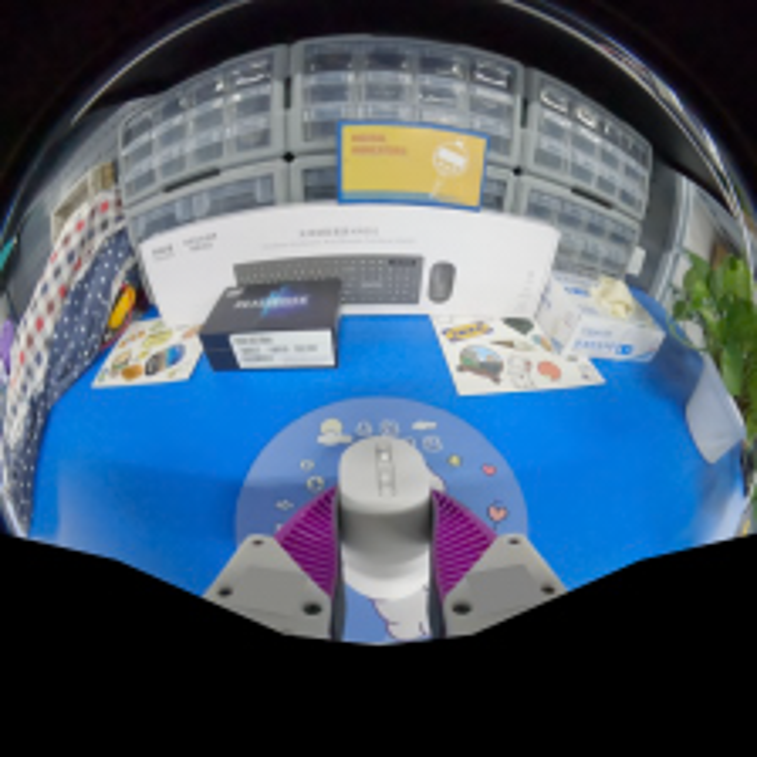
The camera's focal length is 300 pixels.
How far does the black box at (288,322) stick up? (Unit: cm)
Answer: ~5.4 cm
